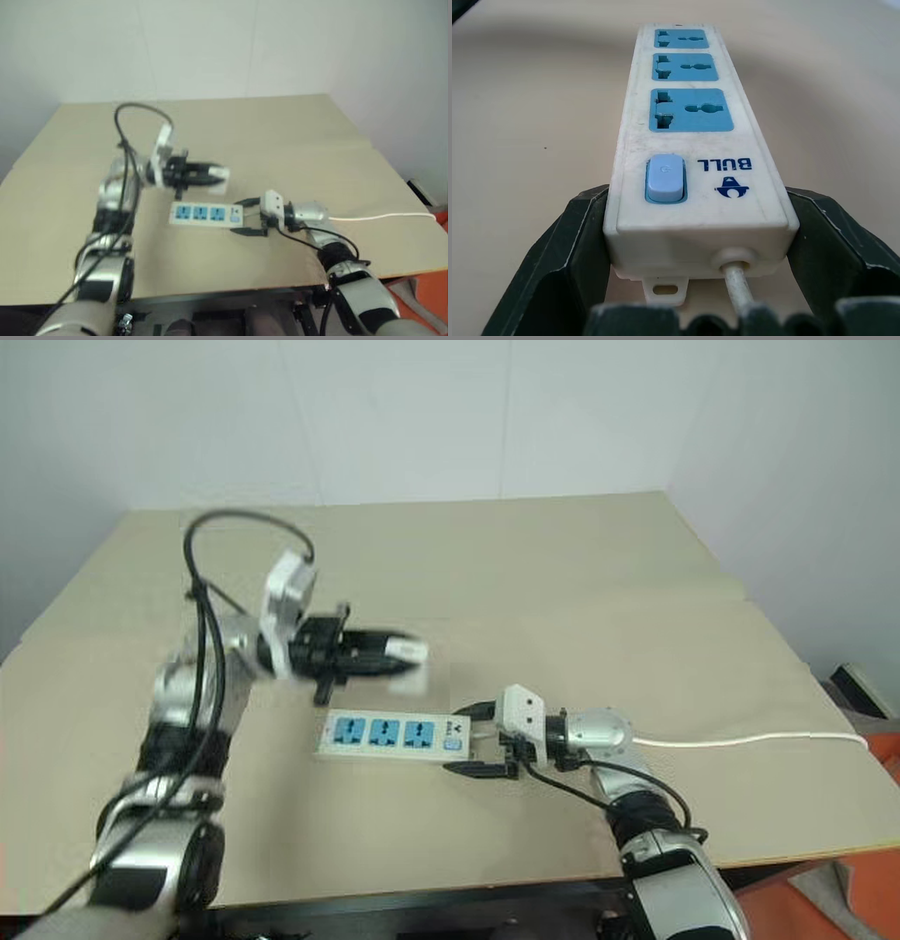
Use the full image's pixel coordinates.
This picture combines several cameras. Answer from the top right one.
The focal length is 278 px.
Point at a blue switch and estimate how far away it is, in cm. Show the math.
Location: (663, 179)
Opposite edges: (645, 178), (685, 178)
Apparent size = 685 - 645 = 40 px
Real size ≈ 1.1 cm
Distance from the camera = focal length · real size / apparent size = 278 · 1.1 / 40 = 7.6 cm
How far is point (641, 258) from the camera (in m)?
0.080
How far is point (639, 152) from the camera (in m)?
0.089
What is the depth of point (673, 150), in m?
0.090
